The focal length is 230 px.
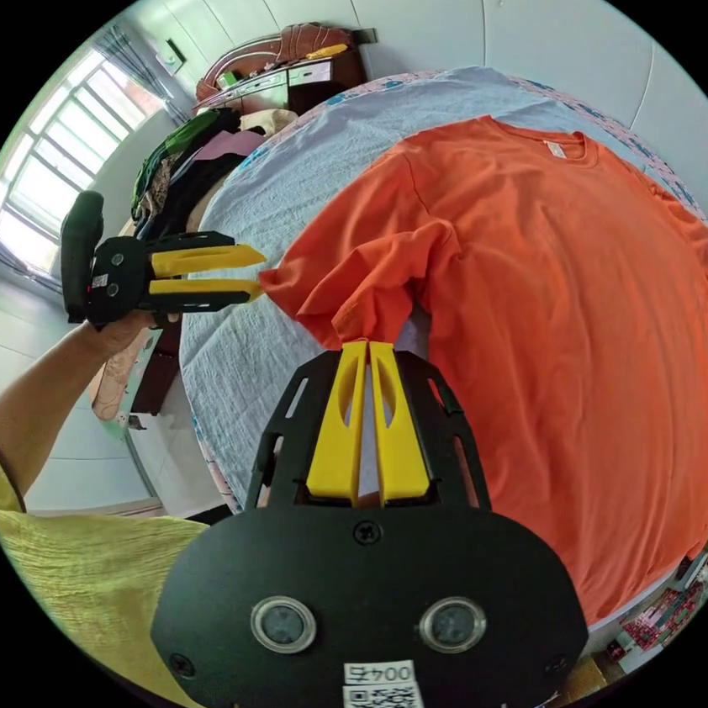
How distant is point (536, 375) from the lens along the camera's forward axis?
15.5 centimetres

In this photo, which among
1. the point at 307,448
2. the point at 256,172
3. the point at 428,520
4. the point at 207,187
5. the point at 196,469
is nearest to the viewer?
the point at 428,520

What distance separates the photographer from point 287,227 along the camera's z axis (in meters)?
0.278

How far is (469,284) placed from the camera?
0.595 ft

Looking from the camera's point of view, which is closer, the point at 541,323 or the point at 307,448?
the point at 307,448

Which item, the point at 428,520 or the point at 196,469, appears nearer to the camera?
the point at 428,520

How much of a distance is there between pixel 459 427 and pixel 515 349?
0.136 metres

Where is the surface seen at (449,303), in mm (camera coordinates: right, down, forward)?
(80, -43, 184)

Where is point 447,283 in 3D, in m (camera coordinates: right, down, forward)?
(0.080, -0.061, 0.186)

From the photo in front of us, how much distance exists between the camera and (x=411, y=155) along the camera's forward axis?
219 millimetres

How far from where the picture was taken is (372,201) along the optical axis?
0.679 ft

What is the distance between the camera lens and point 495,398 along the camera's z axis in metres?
0.162

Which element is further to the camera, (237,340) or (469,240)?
(237,340)

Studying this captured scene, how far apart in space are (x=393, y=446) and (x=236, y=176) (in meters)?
0.502

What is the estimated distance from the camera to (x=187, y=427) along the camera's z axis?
1334mm

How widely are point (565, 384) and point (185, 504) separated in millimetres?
2059

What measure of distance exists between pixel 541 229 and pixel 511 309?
11.2 cm

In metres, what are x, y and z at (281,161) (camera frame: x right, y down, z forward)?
(-0.134, -0.333, 0.320)

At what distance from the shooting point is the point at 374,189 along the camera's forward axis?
0.672ft

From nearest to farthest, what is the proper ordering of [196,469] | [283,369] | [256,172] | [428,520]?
[428,520] → [283,369] → [256,172] → [196,469]

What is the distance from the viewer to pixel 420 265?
178 millimetres

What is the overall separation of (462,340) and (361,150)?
1.082 ft

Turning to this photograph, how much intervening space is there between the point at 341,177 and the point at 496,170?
0.679ft
